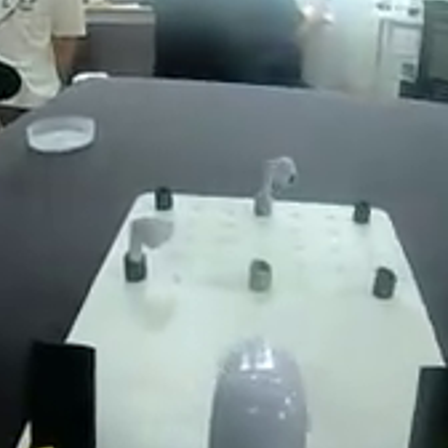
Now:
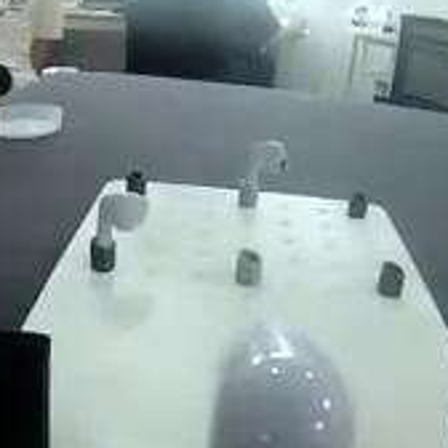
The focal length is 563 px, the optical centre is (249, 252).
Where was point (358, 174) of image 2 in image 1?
[367, 180]
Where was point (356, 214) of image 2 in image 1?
[360, 220]
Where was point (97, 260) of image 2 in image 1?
[130, 271]
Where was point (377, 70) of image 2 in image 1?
[403, 53]
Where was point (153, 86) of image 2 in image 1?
[179, 90]
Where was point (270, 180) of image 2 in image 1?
[283, 191]
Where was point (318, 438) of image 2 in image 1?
[281, 423]
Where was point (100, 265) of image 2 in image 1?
[132, 276]
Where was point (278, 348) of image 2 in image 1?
[264, 359]
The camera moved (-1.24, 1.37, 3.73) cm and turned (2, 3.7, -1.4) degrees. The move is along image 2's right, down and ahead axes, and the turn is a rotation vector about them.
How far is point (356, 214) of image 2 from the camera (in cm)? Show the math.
Match in image 1: (360, 220)
Lens distortion: small
Without the rotation = (360, 220) rotated by (-2, -3.7, 1.4) degrees = (323, 242)
Shift in x = 323 − 356 = -33 px
Pixels from centre = 323 − 249 = 74 px
Depth = (focal length × move right − pixels from centre × move ahead) / shift = (563 × (-1.24) − 74 × 3.73) / (-33) = (-698.12 − 276.02) / (-33) = -974.14 / (-33) = 29.5 cm
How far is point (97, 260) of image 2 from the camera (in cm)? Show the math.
Match in image 1: (130, 271)
Lens distortion: too large to triangulate
Depth by eye ≈ 22.2 cm
